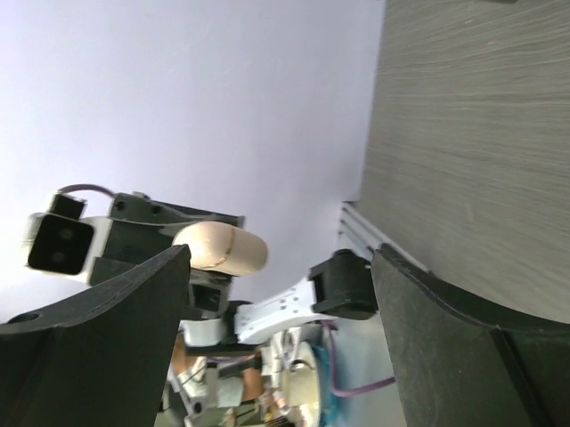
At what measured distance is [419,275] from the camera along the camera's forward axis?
0.107m

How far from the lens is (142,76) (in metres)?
0.630

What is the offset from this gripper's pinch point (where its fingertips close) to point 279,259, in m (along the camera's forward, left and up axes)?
(0.662, 0.014, -0.089)

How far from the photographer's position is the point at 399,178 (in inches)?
22.08

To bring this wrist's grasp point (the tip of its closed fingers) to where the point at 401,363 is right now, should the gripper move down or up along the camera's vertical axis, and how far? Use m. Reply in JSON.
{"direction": "down", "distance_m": 0.031}

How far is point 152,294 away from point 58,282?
0.753 metres

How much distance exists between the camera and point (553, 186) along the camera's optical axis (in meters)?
0.302

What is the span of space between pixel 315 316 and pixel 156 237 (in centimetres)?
30.4

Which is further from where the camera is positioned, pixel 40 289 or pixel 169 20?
pixel 40 289

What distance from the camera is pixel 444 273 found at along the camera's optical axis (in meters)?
0.445

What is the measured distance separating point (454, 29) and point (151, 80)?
501mm

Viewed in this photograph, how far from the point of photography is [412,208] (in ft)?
1.711

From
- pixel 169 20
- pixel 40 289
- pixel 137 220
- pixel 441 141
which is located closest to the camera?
pixel 137 220

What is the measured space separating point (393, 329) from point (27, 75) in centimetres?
72.4

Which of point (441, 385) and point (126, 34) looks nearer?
point (441, 385)

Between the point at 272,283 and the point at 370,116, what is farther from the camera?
the point at 272,283

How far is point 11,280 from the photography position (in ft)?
2.275

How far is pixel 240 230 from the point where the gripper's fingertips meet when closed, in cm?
3.9

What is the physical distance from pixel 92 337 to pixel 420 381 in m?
0.084

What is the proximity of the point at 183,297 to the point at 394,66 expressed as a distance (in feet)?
1.859

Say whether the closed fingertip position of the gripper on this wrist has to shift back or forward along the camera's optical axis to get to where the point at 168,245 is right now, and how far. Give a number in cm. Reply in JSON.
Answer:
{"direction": "forward", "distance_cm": 11.3}

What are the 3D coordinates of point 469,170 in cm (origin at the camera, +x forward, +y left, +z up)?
(40.4, -21.4, 5.0)

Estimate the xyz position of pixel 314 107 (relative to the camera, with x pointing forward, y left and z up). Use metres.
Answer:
(0.717, -0.058, 0.218)

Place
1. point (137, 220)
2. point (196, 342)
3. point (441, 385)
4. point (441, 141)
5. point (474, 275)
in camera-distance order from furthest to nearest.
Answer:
point (196, 342) > point (441, 141) > point (474, 275) > point (137, 220) > point (441, 385)

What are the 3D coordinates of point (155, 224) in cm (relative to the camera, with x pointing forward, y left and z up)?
(25.1, 9.5, -0.8)

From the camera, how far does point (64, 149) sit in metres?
0.639

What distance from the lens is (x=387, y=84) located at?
60.1cm
